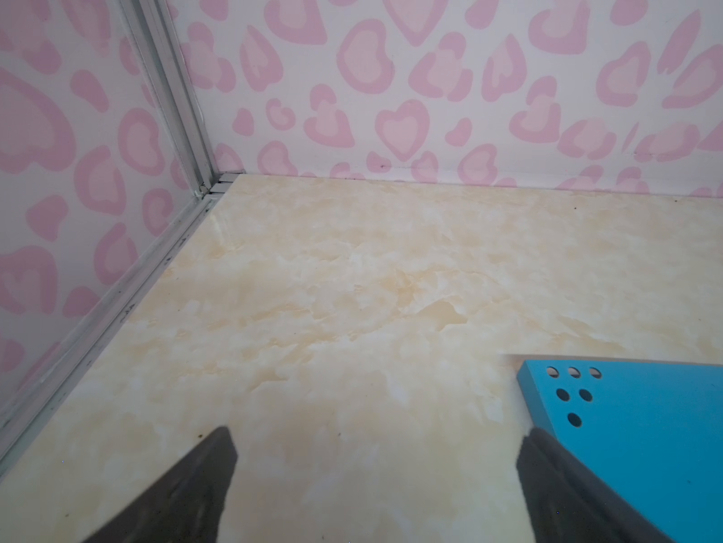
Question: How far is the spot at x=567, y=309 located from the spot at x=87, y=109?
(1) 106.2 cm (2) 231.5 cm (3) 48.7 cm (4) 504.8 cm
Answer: 3

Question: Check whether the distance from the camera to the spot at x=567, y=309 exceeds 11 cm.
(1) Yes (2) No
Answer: 1

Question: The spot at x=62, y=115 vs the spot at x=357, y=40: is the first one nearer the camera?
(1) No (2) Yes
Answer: 2

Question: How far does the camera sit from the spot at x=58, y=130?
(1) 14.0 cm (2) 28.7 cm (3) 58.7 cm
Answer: 2

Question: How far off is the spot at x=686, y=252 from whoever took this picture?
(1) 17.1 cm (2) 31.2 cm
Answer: 2

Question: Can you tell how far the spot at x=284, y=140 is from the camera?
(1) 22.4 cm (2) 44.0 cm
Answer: 2

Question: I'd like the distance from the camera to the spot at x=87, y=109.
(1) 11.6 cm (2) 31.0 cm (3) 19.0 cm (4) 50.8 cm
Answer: 2

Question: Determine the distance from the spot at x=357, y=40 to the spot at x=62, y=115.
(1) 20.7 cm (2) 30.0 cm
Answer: 2

